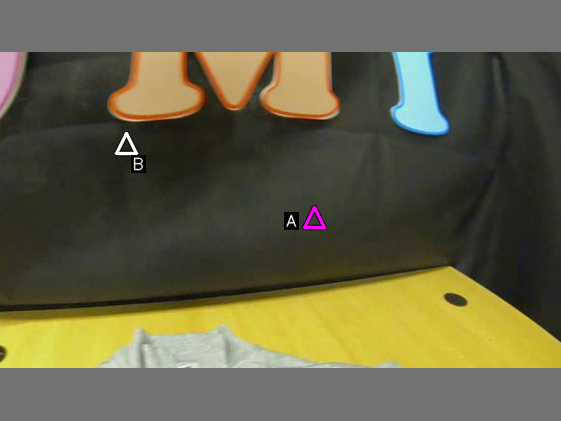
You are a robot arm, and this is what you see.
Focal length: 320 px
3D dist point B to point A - 308 mm
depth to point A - 496 mm
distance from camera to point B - 353 mm
